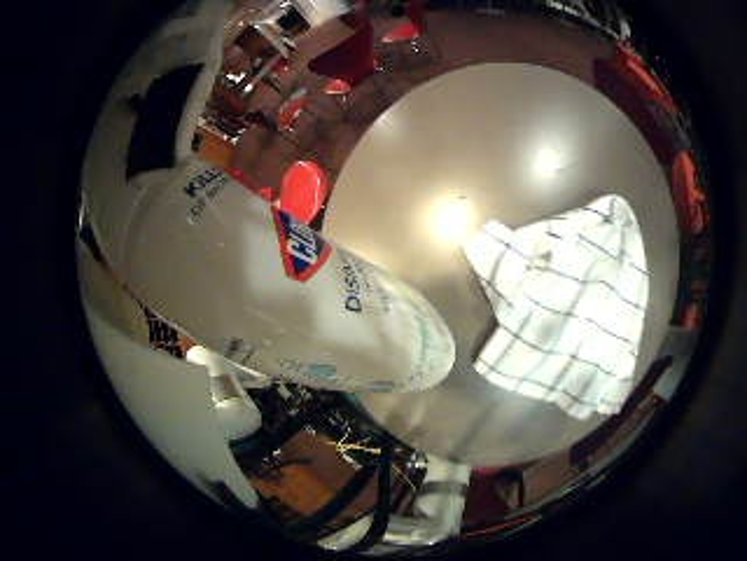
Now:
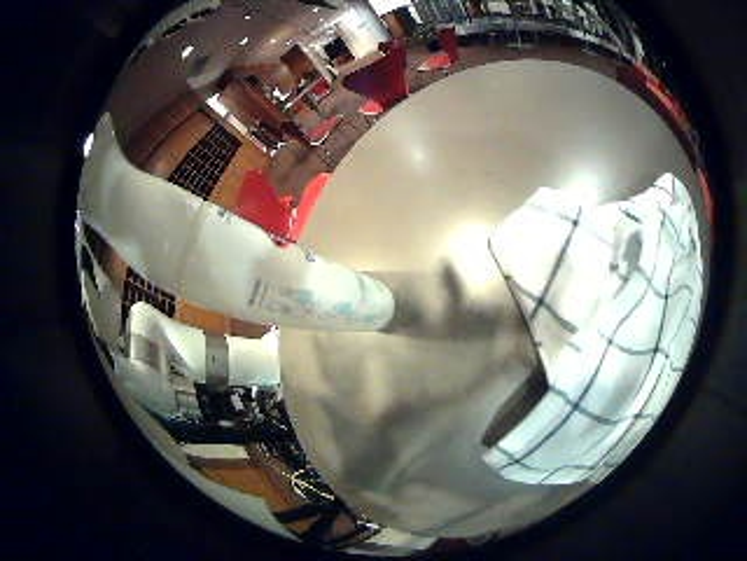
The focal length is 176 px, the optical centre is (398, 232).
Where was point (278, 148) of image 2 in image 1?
[240, 135]
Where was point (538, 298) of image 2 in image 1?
[486, 280]
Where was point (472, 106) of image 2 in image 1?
[449, 126]
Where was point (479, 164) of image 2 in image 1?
[455, 190]
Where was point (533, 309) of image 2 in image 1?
[485, 286]
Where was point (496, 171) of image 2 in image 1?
[466, 196]
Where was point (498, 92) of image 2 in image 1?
[472, 109]
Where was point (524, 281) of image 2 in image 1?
[480, 272]
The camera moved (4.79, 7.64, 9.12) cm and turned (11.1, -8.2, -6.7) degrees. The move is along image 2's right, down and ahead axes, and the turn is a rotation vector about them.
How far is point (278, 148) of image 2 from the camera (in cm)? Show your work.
Match in image 1: (240, 135)
Lens distortion: too large to triangulate
Depth ≈ 363.2 cm
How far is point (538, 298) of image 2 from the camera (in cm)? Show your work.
Match in image 1: (486, 280)
Lens distortion: too large to triangulate
Depth ≈ 8.8 cm
